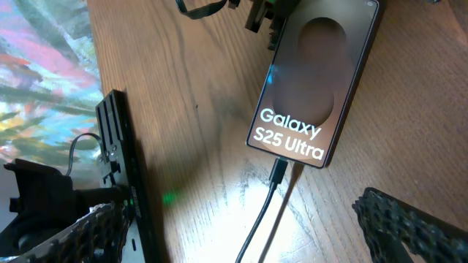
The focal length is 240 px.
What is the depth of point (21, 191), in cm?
22.2
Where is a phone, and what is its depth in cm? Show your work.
Position in the image: (330, 25)
Edges: (274, 58), (356, 87)
Apparent span = sqrt((356 - 274)^2 + (87 - 58)^2) = 87 px
True span ≈ 7.8 cm
Distance = focal length * true span / apparent span = 240 * 7.8 / 87 = 21.5 cm
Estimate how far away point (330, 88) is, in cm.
21.3
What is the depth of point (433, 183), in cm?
17.9
